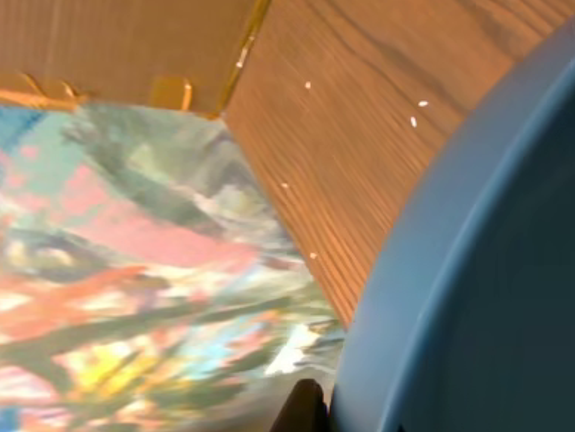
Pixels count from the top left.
1. Depth of the spot at column 42, row 42 from the viewer?
Options: 0.22 meters | 0.45 meters
0.45 meters
2. The spot at column 58, row 246 vs the spot at column 438, row 56: is the first one farther from the camera?
Options: No | Yes
Yes
3. Depth to the spot at column 175, row 379, please.
Options: 1.16 meters | 3.26 meters | 1.94 meters | 5.48 meters
1.16 meters
4. Which is closer: the spot at column 303, row 237, the spot at column 250, row 416?
Options: the spot at column 250, row 416 | the spot at column 303, row 237
the spot at column 303, row 237
